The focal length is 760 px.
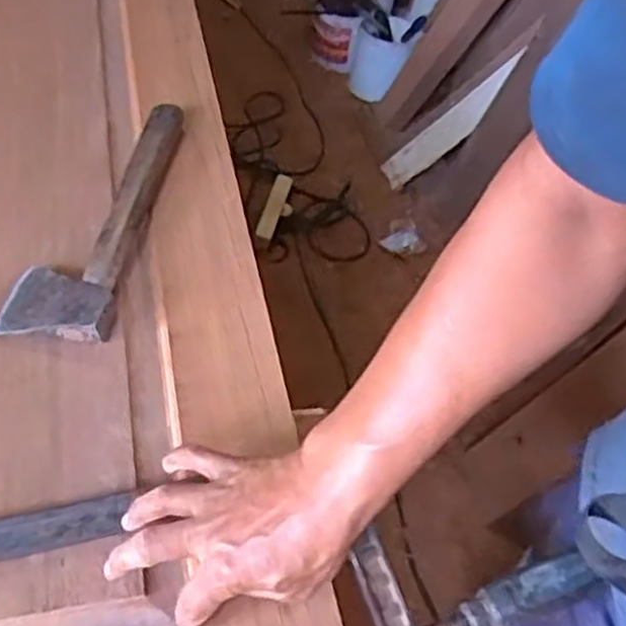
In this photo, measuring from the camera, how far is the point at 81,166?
839 mm

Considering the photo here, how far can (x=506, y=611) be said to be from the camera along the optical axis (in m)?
0.598

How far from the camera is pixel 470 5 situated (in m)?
1.938

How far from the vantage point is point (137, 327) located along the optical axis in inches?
28.23

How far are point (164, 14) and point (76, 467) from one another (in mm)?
653

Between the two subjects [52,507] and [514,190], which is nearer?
[514,190]

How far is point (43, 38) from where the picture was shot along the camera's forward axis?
945mm

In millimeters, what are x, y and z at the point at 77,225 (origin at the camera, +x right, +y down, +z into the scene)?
(-254, -94, 791)

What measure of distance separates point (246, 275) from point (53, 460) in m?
0.253

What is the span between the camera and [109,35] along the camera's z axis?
981mm

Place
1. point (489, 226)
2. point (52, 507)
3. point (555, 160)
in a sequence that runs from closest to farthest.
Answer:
point (555, 160) < point (489, 226) < point (52, 507)

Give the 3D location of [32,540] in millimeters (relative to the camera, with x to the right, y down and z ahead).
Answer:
(-216, 173, 589)

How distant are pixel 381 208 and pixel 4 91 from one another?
3.853ft

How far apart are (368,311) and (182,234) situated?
39.47 inches

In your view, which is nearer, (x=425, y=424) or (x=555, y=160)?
(x=555, y=160)

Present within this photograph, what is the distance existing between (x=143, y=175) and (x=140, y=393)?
0.770 feet

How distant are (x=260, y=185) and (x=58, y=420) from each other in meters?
1.292

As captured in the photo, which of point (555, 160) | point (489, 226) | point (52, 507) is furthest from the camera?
point (52, 507)

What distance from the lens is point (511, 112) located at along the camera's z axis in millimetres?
1738

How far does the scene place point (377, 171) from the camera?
197.4 centimetres

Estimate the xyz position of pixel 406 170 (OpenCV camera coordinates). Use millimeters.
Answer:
(230, -365, 1955)

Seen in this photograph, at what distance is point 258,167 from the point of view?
192.3cm
